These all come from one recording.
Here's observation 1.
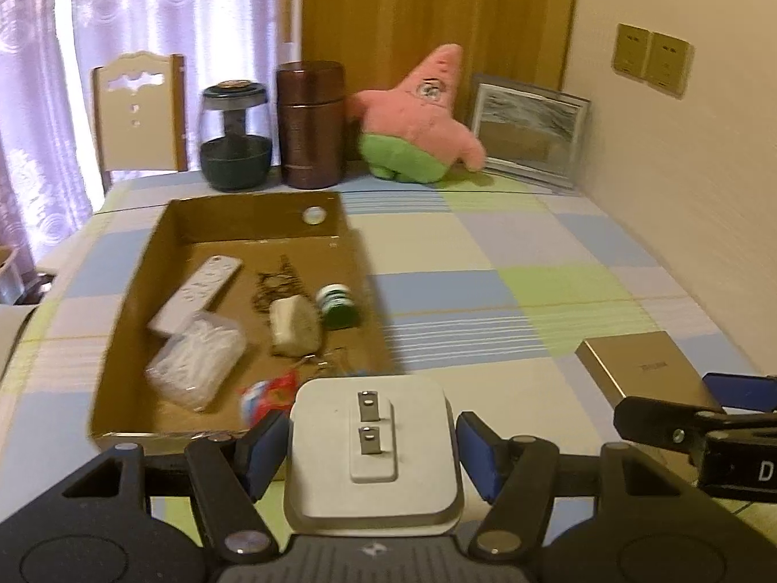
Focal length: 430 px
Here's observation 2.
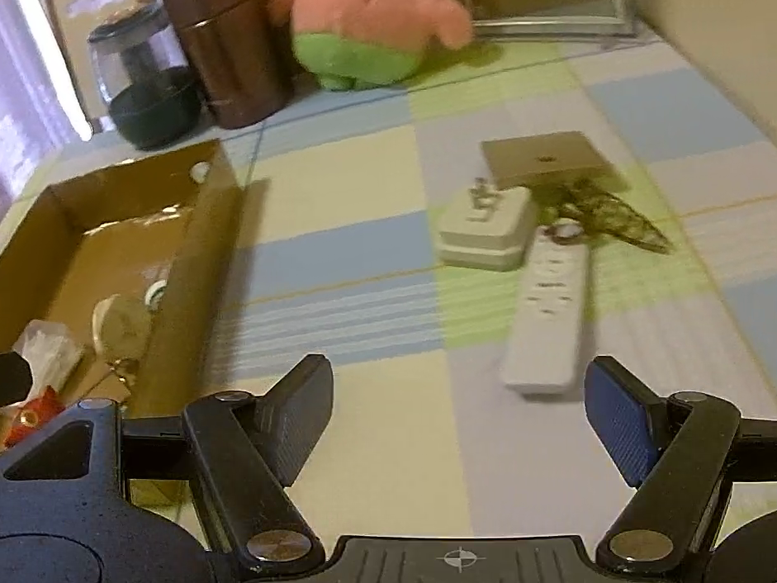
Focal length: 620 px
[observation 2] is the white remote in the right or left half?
Right.
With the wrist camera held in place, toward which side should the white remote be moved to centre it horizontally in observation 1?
Right.
